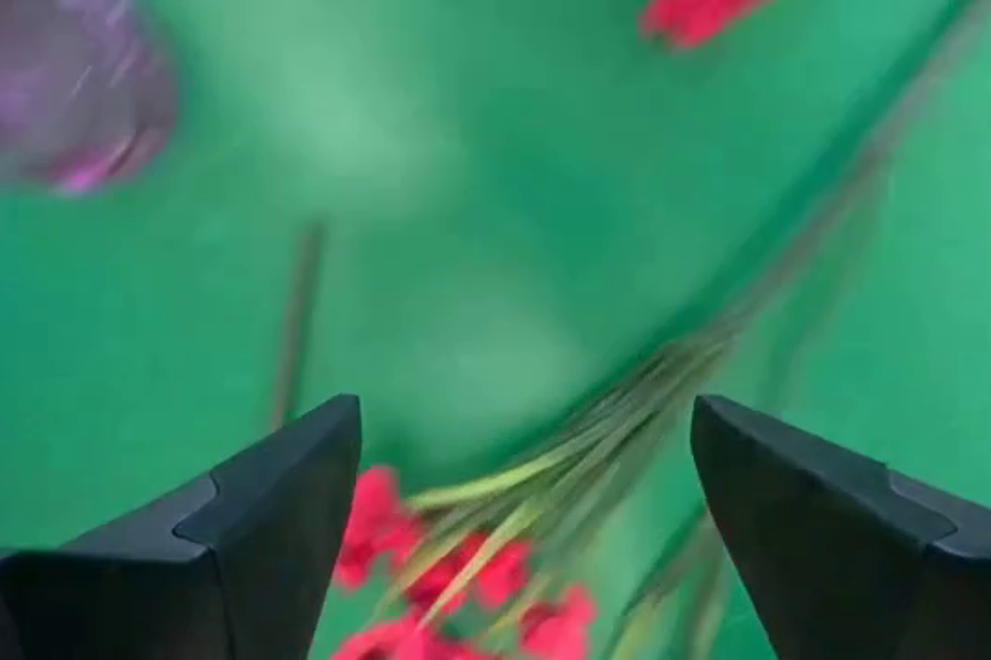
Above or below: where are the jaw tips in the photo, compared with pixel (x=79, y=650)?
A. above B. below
A.
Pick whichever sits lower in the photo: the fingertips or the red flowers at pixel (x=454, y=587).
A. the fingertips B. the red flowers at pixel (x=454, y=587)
B.
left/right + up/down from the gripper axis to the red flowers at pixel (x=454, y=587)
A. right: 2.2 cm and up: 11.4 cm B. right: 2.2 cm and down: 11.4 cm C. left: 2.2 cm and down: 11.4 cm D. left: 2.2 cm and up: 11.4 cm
C.
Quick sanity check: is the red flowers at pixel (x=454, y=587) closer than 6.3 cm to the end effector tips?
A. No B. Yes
A.
